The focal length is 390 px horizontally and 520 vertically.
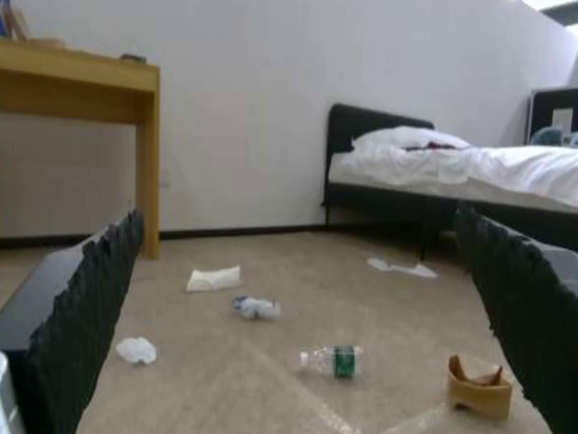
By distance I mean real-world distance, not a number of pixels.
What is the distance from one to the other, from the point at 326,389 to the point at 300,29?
8.206 ft

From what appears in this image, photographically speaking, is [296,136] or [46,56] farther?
[296,136]

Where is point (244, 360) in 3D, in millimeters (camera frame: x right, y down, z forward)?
(-131, 316, 1118)

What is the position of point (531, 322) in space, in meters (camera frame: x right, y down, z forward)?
(0.061, 0.020, 0.099)

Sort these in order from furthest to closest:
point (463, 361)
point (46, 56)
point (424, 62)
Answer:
point (424, 62) > point (46, 56) > point (463, 361)

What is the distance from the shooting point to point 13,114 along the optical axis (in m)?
2.03

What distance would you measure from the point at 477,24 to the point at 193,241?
3.73 meters

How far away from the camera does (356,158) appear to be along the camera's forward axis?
3.07 m

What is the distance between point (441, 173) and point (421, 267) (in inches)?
18.36

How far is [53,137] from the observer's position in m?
2.15

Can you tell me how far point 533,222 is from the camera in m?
2.04

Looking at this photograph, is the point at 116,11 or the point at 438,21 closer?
the point at 116,11

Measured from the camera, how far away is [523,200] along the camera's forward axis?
2061 millimetres

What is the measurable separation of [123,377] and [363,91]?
2.98 m

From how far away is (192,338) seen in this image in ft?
4.00

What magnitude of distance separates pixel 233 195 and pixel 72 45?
1.23 metres

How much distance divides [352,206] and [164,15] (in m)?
1.72

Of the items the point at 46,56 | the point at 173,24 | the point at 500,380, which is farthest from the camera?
the point at 173,24

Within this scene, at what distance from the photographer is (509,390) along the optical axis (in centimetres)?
93.1

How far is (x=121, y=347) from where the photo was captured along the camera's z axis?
1070 mm

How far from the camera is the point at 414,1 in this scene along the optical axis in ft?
12.41

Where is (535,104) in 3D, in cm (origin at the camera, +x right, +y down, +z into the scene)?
(323.7, -111.1, 522.0)

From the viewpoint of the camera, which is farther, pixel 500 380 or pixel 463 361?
pixel 463 361
